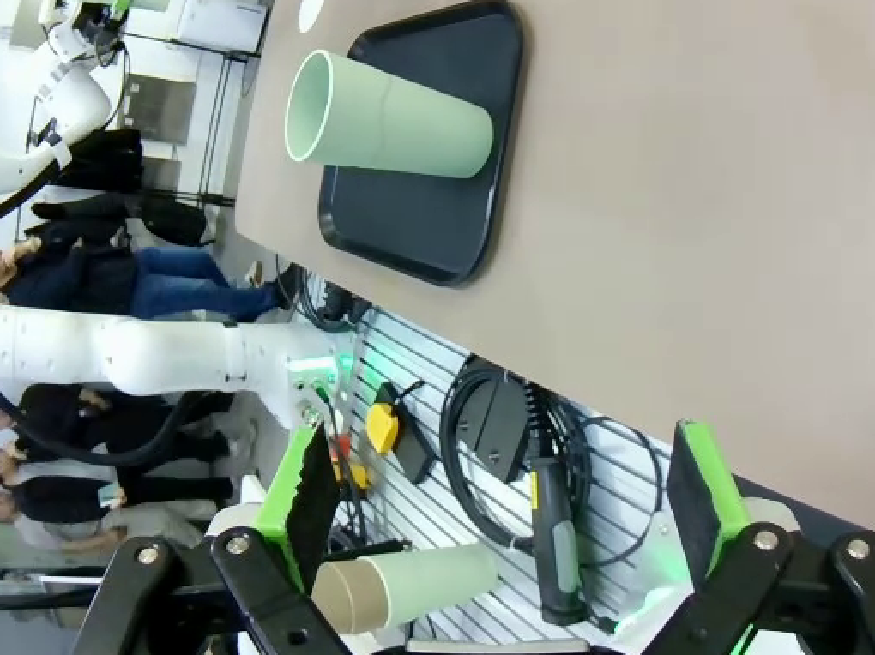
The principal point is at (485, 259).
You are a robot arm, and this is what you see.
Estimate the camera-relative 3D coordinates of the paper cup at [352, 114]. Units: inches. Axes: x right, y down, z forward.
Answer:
(-3.8, -4.2, 16.9)
